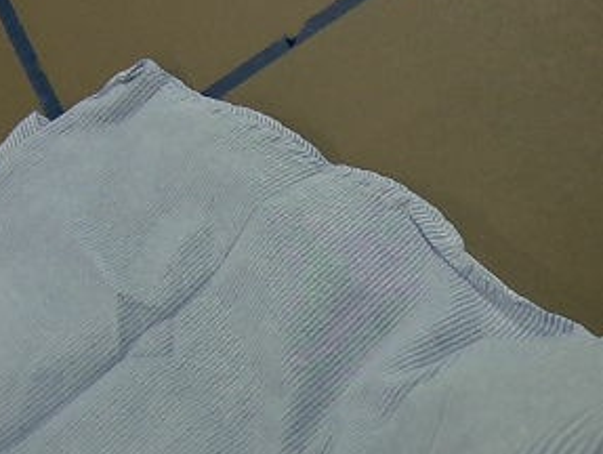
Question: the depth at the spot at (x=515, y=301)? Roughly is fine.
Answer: It's about 40 cm away.

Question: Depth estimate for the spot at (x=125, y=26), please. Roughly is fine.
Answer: 55 cm, roughly.

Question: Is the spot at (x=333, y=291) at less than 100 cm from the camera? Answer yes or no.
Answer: Yes

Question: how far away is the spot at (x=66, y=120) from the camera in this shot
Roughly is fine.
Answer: Depth: 53 cm.

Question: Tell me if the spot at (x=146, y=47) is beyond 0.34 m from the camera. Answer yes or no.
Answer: Yes

